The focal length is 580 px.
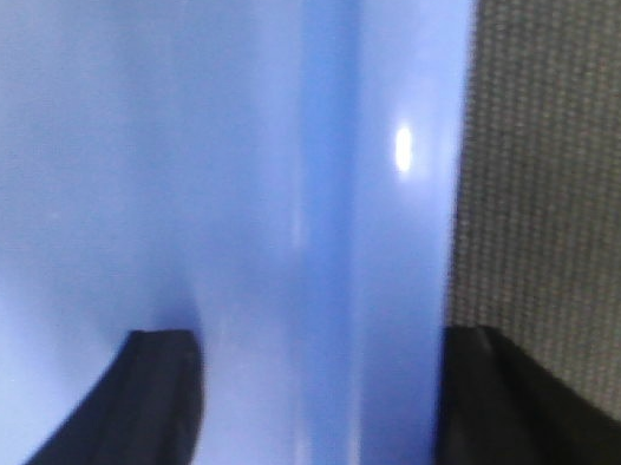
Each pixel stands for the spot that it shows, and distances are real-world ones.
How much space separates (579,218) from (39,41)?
106 mm

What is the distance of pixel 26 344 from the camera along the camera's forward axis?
0.116m

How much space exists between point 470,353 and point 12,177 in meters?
0.086

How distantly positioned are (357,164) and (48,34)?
0.056 metres

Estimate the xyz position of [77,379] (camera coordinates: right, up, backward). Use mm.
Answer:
(-46, -29, -116)

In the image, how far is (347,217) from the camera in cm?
9.6

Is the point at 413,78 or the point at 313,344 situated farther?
the point at 313,344

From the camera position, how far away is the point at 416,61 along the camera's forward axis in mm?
79

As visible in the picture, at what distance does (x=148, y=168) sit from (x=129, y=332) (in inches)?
1.27

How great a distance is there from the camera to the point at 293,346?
0.114 m

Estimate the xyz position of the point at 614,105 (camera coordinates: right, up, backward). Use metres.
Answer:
(0.058, 0.024, -0.112)

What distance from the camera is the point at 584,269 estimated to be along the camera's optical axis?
0.123 metres

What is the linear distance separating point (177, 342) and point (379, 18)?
6.9 cm

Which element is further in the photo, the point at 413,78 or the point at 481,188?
the point at 481,188

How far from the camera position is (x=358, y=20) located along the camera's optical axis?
0.083 metres

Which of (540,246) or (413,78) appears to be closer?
(413,78)

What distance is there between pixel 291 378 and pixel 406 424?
0.029 m

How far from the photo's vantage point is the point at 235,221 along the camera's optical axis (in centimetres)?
10.9

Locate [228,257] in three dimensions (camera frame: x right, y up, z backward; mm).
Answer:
(-16, -5, -111)

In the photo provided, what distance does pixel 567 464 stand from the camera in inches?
2.78

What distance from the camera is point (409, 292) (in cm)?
8.9
